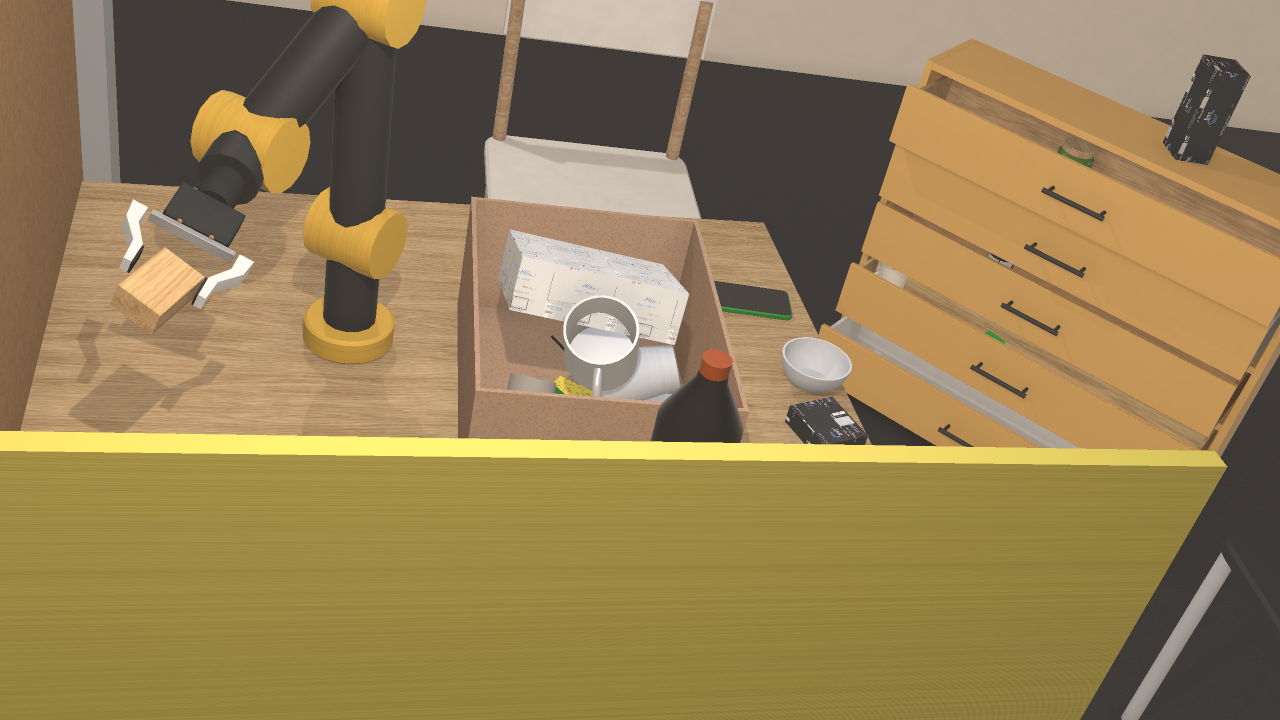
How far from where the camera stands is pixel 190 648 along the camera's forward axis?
3.385 feet

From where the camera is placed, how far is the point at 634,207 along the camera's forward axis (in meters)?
2.781

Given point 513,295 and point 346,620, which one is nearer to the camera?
point 346,620

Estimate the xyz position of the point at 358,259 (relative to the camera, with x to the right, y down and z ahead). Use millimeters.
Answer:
(-333, -119, 1614)

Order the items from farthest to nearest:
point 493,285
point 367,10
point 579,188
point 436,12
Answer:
1. point 436,12
2. point 579,188
3. point 493,285
4. point 367,10

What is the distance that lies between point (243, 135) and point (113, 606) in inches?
24.24

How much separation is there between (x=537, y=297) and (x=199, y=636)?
2.164ft

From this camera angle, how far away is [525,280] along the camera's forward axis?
1575 millimetres

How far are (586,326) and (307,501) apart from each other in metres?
0.701

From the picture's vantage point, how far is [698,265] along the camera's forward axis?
176.3cm

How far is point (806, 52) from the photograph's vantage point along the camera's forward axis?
4615 millimetres

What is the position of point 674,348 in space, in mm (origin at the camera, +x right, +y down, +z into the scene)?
(47, -16, 1858)

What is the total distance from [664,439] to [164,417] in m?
0.611

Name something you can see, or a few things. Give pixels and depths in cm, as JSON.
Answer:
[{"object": "phone", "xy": [754, 300], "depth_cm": 198.3}]

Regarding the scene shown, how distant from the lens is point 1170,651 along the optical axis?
7.885 feet

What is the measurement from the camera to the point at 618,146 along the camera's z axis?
3.979 meters

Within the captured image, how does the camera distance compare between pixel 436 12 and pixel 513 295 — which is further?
pixel 436 12

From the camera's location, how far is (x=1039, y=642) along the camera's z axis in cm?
123.3
